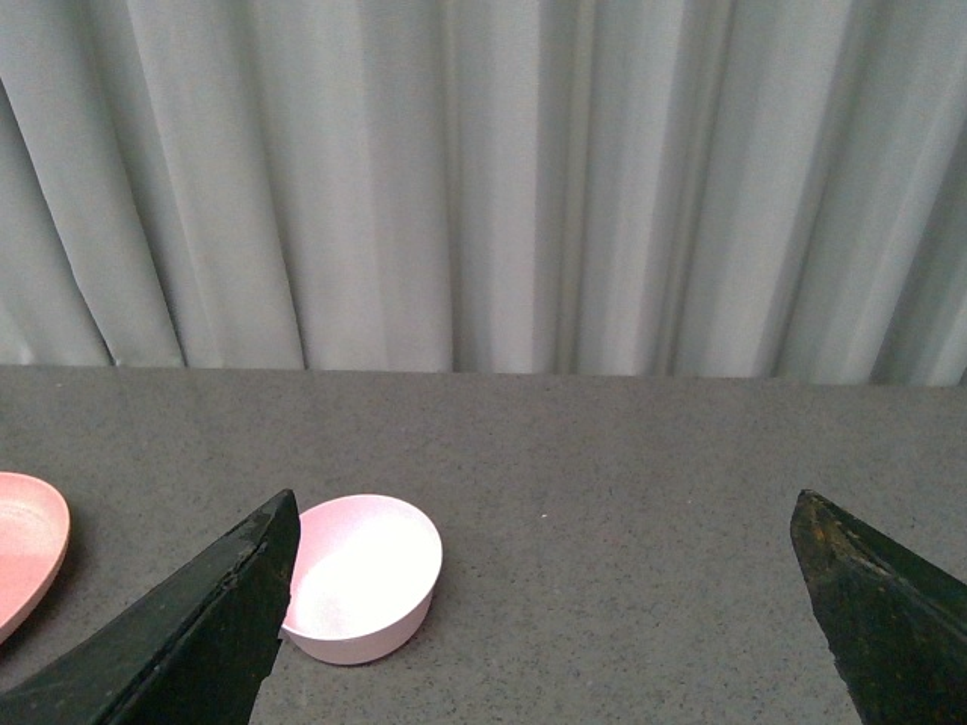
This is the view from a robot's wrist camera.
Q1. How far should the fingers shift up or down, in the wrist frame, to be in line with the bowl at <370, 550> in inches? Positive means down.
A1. 11.0

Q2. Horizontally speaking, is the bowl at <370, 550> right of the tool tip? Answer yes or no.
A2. no

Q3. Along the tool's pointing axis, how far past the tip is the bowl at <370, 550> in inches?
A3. 9.9

